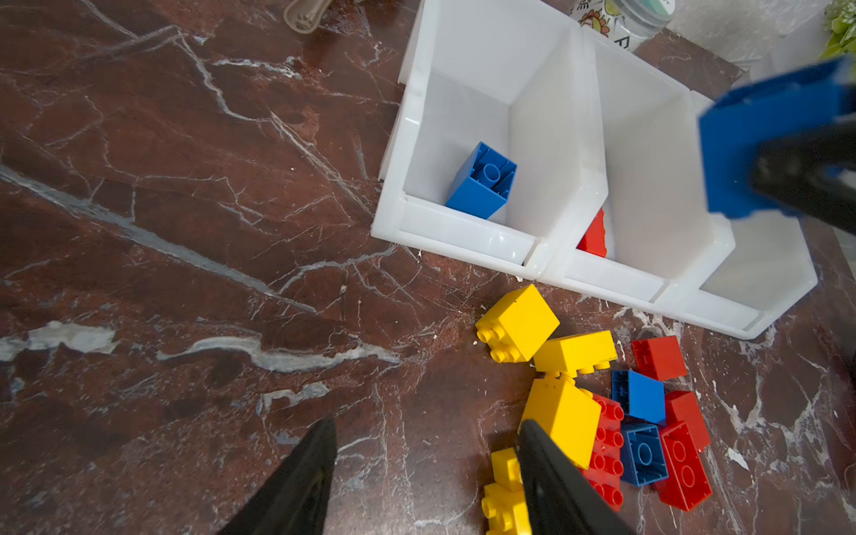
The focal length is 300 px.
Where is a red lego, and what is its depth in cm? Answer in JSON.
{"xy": [658, 353], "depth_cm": 25.4}
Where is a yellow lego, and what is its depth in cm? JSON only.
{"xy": [518, 324], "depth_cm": 19.5}
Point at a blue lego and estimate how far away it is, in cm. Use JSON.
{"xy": [479, 190], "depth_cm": 20.1}
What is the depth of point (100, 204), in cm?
16.2
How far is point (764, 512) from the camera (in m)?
0.268
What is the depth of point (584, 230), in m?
0.196
